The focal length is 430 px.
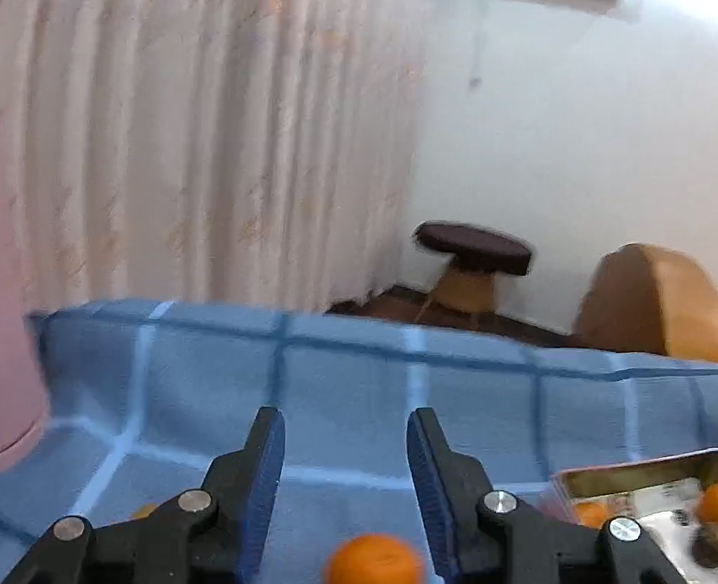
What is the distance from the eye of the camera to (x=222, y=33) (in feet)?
3.350

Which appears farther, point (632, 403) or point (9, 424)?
point (632, 403)

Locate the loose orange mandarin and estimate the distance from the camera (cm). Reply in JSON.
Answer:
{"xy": [373, 575], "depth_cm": 16.3}

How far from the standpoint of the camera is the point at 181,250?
45.77 inches

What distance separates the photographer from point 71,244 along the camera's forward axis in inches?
31.37

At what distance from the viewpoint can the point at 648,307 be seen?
3.837 feet

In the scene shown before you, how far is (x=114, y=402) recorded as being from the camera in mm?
276

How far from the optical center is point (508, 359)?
0.339m

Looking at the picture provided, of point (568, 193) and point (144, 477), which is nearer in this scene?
point (144, 477)

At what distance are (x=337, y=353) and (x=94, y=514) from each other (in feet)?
0.677

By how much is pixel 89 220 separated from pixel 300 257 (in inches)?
37.38

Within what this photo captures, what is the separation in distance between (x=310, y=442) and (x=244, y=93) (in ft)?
3.854

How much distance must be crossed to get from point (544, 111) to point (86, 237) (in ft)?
7.667

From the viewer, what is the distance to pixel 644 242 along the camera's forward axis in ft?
6.839

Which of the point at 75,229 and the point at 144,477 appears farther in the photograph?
the point at 75,229

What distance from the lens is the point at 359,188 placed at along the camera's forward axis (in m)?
2.079

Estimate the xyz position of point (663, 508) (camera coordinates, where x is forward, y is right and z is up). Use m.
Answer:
(0.240, 0.242, -0.165)

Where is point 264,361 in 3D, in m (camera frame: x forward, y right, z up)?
(0.307, -0.069, -0.051)
